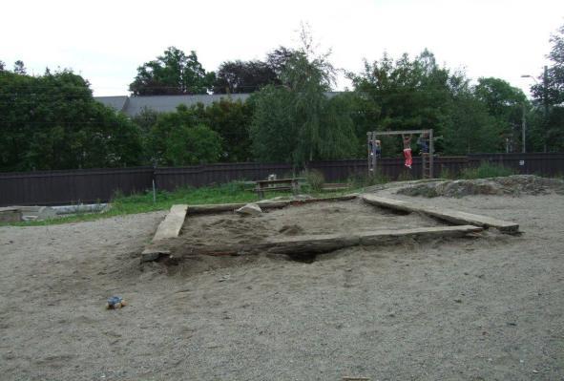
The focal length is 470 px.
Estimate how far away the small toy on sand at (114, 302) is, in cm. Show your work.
Edge pixels: (106, 304), (125, 302)
Actual size: about 16.6 cm
Apparent size = sqrt((125 - 106)^2 + (304 - 302)^2) = 19 px
Distance = focal length * actual size / apparent size = 470 * 16.6 / 19 = 410.6 cm
